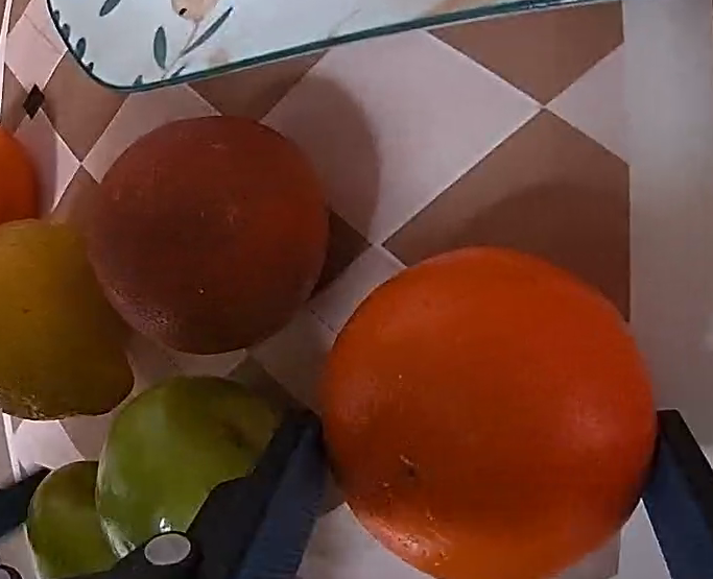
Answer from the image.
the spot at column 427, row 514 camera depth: 97 millimeters
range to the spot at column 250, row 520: 87 millimeters
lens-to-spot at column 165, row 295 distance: 128 millimeters
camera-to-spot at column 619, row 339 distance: 99 millimeters
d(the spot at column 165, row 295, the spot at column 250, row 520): 57 millimeters
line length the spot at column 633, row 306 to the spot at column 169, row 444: 107 millimeters
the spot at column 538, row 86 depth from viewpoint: 132 millimeters
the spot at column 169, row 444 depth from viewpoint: 142 millimeters
